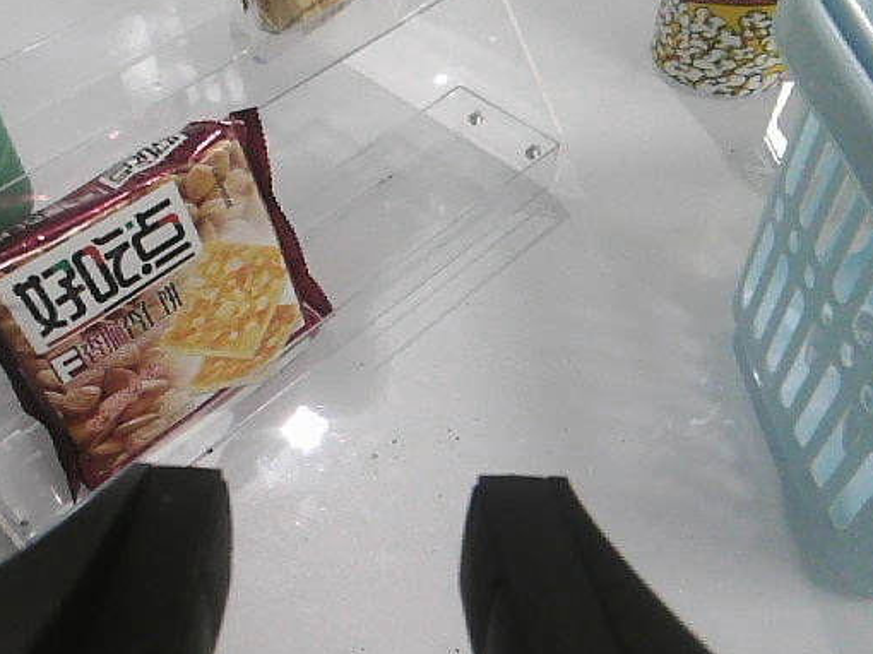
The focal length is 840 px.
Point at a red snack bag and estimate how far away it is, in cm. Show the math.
Pixel: (151, 295)
Edge pixels: (12, 381), (285, 219)
Size in the image = sqrt((285 - 12)**2 + (381 - 219)**2) = 317 px
Real size ~ 13.7 cm
Distance = focal length * real size / size in the image = 840 * 13.7 / 317 = 36.3 cm
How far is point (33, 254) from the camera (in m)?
0.312
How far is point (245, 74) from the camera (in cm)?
38.6
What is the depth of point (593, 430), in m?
0.402
